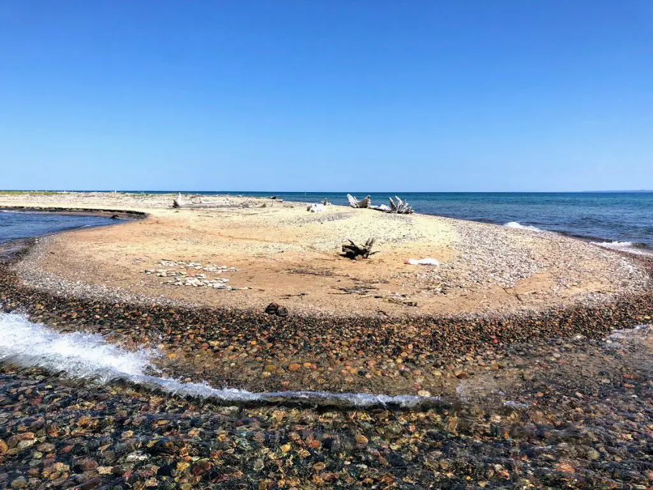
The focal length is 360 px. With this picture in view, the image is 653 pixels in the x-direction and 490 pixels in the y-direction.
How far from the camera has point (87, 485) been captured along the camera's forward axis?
327cm

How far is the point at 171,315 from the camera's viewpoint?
783cm

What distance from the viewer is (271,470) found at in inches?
142

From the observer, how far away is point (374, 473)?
11.9ft

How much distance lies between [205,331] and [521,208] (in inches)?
2462

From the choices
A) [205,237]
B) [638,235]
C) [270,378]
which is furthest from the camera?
[638,235]

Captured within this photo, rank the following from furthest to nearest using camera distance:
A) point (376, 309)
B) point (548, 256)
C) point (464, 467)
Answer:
point (548, 256) → point (376, 309) → point (464, 467)

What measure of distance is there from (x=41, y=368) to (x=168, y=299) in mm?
3304

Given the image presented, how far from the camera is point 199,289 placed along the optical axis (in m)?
9.66

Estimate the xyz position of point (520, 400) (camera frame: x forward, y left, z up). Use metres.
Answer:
(5.07, -2.71, -2.16)

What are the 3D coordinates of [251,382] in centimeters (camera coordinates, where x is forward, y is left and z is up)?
(539, 111, -204)

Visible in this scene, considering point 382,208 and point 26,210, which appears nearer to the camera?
point 382,208

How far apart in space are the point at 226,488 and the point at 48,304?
302 inches

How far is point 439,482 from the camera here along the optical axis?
353 centimetres

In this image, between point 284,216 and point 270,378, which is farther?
point 284,216

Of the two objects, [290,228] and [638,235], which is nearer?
[290,228]

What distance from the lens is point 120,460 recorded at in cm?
360

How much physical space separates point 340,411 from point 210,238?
14.6m

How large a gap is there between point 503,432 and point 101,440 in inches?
180

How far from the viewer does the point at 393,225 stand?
2119cm

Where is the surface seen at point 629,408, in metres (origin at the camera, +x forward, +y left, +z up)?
(4.91, -4.09, -2.20)

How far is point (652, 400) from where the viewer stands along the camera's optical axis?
5.11m

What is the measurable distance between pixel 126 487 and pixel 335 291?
21.9ft
